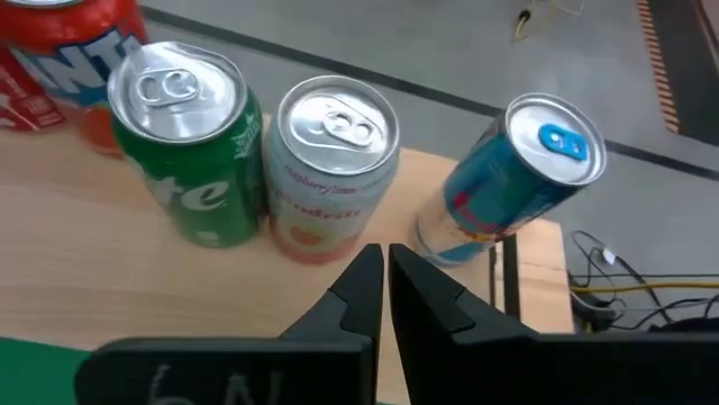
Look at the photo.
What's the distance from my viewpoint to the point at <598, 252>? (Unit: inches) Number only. 60.7
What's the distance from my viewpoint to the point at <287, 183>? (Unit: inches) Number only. 6.4
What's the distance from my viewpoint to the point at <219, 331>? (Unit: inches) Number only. 9.0
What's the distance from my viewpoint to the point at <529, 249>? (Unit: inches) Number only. 18.7
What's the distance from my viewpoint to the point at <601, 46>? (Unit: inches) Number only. 85.8
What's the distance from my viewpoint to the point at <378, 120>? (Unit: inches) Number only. 6.7
